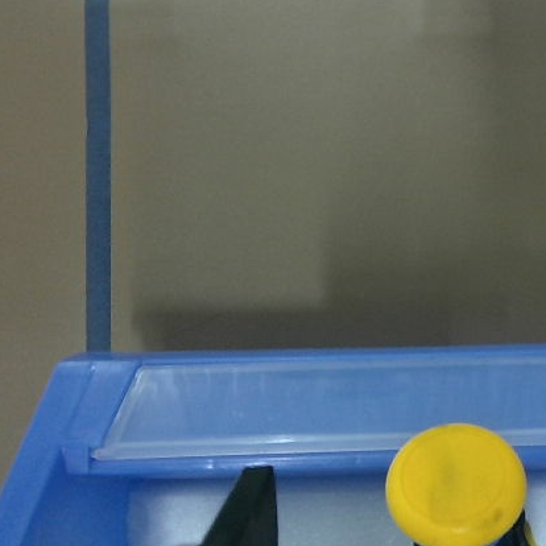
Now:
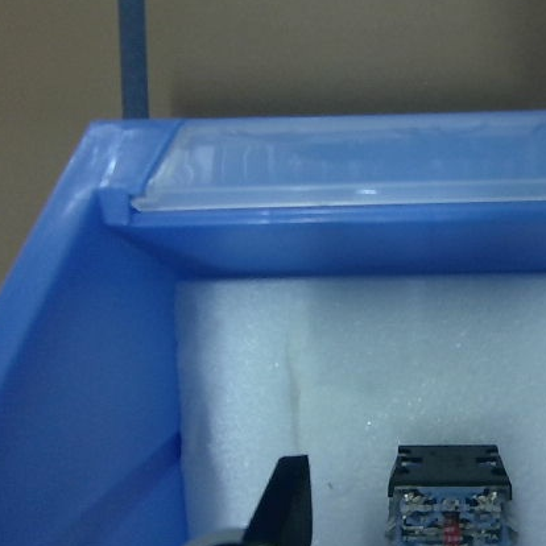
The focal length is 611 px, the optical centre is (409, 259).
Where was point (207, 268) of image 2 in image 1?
[158, 484]
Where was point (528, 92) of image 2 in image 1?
[451, 305]
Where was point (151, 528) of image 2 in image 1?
out of view
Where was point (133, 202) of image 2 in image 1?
[93, 453]
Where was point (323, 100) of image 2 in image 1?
[271, 311]
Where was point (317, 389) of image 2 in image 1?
out of view
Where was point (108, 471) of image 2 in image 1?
out of view
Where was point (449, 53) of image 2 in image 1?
[382, 271]
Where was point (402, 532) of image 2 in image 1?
out of view
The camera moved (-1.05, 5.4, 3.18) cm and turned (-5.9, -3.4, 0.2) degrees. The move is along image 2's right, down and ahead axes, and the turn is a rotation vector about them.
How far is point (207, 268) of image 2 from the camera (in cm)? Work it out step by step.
Same point in image 1: (158, 484)
Lens distortion: small
Corrected for the turn = (158, 484) rotated by (5.9, 3.4, -0.2) degrees = (207, 412)
Shift in y = 412 - 268 = 144 px
Pixels from centre = 412 - 259 = 153 px
Depth = (focal length * move down - pixels from centre * move ahead) / shift = (611 * 5.4 - 153 * 3.18) / 144 = (3299.4 - 486.54) / 144 = 2812.86 / 144 = 19.5 cm
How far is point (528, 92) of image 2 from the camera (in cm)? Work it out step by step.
Same point in image 1: (451, 305)
Lens distortion: small
Corrected for the turn = (451, 305) rotated by (5.9, 3.4, -0.2) degrees = (488, 242)
Shift in y = 242 - 92 = 150 px
Pixels from centre = 242 - 259 = -17 px
Depth = (focal length * move down - pixels from centre * move ahead) / shift = (611 * 5.4 - (-17) * 3.18) / 150 = (3299.4 - (-54.06)) / 150 = 3353.46 / 150 = 22.4 cm
